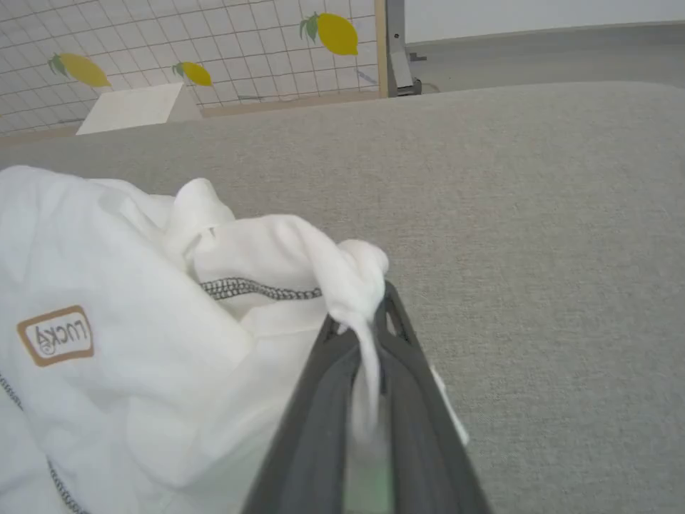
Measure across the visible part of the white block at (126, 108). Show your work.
Real size ≈ 24.2 cm
Edge pixels: (88, 113), (194, 100)
Size in pixels = √((194 − 88)² + (113 − 100)²) = 107 px
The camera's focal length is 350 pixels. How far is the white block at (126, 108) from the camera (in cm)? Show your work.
Distance = focal length × real size / size in pixels = 350 × 24.2 / 107 = 79.2 cm
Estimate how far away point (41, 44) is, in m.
0.728
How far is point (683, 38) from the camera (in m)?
0.932
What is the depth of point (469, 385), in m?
0.195
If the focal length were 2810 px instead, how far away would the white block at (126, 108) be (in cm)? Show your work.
Distance = focal length × real size / size in pixels = 2810 × 24.2 / 107 = 635.5 cm
